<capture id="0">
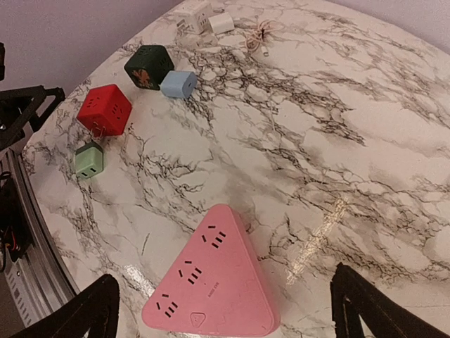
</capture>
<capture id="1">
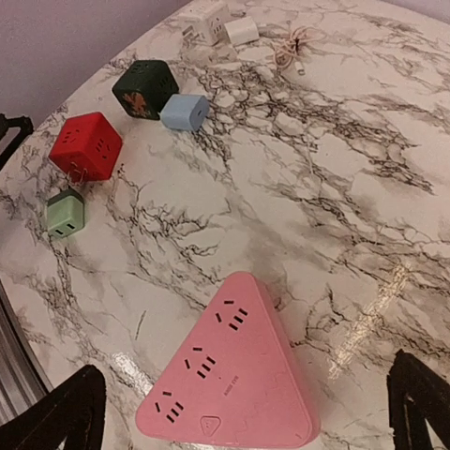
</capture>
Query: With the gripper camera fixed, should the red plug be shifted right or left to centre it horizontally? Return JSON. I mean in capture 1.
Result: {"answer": "right"}
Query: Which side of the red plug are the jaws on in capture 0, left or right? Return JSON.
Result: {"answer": "right"}
